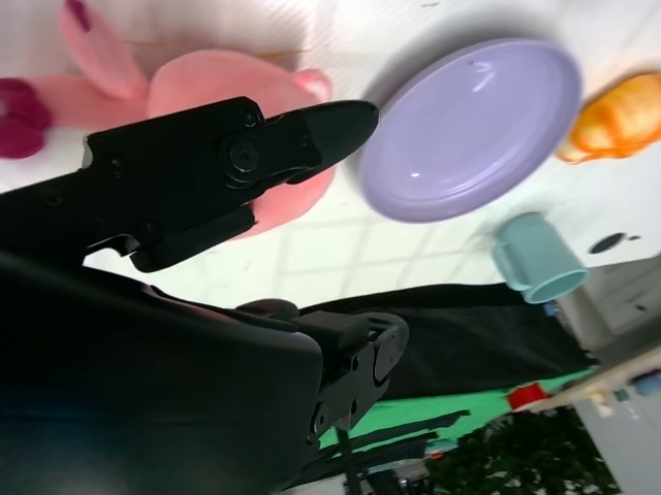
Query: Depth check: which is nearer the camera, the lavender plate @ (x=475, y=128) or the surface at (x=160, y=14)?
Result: The surface at (x=160, y=14).
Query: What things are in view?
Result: A black gripper, purple plate, teal mug, pink plush-like object, orange item and black cloth.
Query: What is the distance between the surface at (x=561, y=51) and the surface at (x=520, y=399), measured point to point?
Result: 0.986 m.
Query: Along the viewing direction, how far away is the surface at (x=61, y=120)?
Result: 0.186 m.
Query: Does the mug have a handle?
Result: Yes, the mug has a handle.
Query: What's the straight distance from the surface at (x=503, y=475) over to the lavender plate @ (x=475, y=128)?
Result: 5.007 m.
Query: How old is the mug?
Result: Can't tell from the photo.
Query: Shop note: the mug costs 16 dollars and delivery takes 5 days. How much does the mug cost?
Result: The mug costs 16 dollars.
